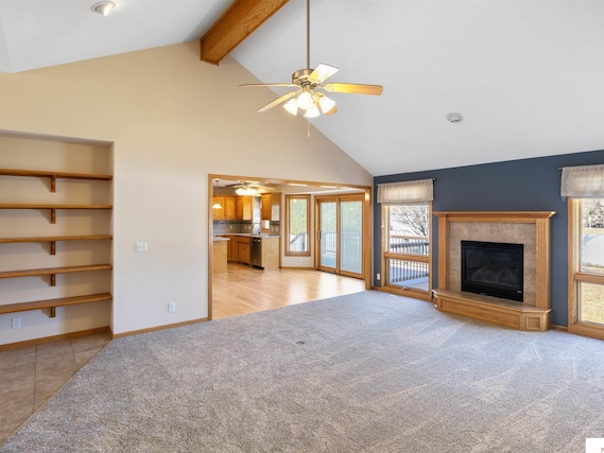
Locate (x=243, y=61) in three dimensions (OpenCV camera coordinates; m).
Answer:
(-0.84, -2.39, 5.01)

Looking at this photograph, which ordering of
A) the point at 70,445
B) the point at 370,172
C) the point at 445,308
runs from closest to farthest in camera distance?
1. the point at 70,445
2. the point at 445,308
3. the point at 370,172

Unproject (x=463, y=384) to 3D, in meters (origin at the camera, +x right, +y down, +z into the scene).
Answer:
(1.44, 1.41, 3.09)

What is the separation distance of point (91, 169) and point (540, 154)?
19.1 feet

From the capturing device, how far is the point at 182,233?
4656 millimetres

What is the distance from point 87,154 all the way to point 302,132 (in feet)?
10.2

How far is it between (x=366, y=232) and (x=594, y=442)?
16.7ft

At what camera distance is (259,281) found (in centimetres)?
786

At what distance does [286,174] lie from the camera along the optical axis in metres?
5.60

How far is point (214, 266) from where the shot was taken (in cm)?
897

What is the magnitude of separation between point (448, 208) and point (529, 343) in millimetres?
2428

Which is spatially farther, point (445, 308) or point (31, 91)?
point (445, 308)

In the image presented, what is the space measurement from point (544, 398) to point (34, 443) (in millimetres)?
3811

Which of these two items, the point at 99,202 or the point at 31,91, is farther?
the point at 99,202

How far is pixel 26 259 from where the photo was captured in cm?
397

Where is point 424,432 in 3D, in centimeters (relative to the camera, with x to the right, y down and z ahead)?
(86, 144, 243)

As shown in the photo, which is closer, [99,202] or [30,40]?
[30,40]

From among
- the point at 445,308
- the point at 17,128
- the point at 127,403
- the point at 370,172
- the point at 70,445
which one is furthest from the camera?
the point at 370,172

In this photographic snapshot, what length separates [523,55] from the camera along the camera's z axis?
3.32 metres

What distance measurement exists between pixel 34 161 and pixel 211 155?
6.58 feet

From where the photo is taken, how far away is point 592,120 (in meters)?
3.83

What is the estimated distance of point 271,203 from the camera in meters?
10.1

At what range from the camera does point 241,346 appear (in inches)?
157
